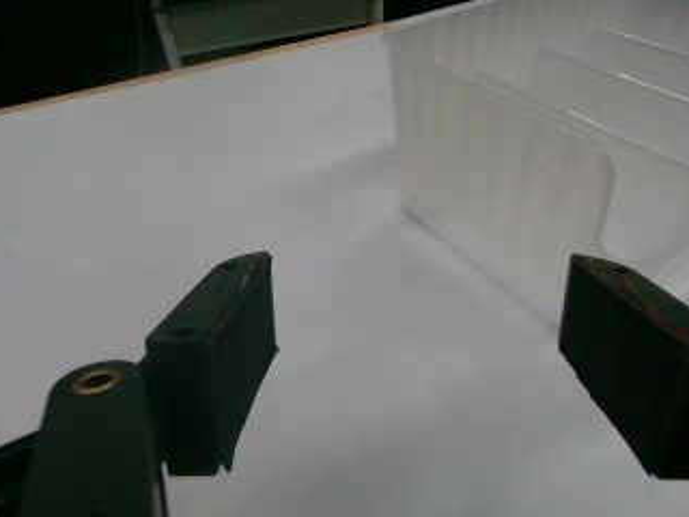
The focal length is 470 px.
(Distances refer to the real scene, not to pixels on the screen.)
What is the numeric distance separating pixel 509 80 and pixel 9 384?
0.284m

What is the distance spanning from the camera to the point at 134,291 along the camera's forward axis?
0.752 ft

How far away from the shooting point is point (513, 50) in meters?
0.253

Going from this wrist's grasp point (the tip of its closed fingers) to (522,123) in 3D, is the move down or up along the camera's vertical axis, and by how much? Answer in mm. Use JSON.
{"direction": "up", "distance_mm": 55}

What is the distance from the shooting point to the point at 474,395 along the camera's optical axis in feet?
0.589

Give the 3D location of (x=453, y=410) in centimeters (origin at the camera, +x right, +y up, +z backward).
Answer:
(4.2, -5.8, -17.6)

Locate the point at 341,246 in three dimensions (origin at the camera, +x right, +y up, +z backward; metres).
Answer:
(-0.001, 0.006, -0.244)

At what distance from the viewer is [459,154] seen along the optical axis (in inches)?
7.80

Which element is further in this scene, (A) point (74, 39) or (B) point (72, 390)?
(A) point (74, 39)

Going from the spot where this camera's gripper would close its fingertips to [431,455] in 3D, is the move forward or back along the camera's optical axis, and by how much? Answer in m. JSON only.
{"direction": "forward", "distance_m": 0.051}

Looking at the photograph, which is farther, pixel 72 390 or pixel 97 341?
pixel 97 341

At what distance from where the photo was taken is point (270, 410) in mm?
181

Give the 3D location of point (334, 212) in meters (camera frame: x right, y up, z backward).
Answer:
(-0.005, 0.026, -0.264)

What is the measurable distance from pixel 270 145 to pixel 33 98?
145.2 centimetres

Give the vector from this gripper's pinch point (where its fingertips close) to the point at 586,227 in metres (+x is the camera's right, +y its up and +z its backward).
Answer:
(0.068, 0.019, -0.046)

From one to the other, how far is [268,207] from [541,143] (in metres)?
0.158

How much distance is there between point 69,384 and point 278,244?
0.598ft

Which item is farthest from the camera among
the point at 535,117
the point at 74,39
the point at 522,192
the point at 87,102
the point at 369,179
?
the point at 74,39

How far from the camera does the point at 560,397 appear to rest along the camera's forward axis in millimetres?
176

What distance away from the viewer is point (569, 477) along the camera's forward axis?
0.508 feet

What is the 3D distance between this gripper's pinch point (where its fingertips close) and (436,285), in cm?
11.2

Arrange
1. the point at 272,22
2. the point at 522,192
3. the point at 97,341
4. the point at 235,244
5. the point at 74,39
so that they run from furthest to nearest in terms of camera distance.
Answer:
1. the point at 272,22
2. the point at 74,39
3. the point at 235,244
4. the point at 97,341
5. the point at 522,192

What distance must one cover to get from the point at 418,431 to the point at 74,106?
356 millimetres

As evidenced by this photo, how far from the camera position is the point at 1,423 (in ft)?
0.605

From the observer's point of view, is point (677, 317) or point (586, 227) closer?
point (677, 317)

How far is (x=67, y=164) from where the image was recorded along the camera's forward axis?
0.312m
